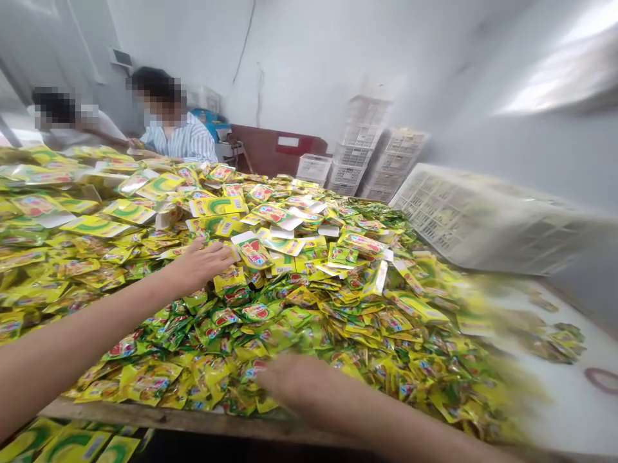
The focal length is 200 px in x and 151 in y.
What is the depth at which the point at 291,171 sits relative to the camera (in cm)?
379.6

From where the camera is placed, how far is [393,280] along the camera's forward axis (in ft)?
1.55

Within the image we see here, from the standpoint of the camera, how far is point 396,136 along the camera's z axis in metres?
2.41

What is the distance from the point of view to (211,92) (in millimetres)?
2432

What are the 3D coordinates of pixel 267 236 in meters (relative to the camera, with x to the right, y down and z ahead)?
(-0.102, 0.016, 0.494)

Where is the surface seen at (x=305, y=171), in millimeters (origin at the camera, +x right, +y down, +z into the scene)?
(-54, -1120, 2790)

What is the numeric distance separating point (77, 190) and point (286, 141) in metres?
3.02

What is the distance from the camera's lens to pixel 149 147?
1276mm

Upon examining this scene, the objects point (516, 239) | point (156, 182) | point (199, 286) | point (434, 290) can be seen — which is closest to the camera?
point (199, 286)

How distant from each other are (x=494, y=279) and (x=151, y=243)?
1.08 m

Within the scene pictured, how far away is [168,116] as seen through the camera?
3.075 feet

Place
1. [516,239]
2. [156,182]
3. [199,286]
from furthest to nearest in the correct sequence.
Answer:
[516,239] > [156,182] > [199,286]

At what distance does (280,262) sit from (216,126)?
10.914 feet

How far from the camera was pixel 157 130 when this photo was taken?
3.818 feet

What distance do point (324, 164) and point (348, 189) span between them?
1.918ft

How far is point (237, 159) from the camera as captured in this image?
3.42m

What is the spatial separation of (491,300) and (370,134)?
251.8cm

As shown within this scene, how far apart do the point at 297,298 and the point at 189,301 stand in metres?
0.20

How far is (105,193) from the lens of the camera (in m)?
0.59

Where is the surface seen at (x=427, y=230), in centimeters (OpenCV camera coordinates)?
(49.0, -0.9, 86.3)

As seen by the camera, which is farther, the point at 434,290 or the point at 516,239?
the point at 516,239

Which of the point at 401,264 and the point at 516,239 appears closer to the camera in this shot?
the point at 401,264
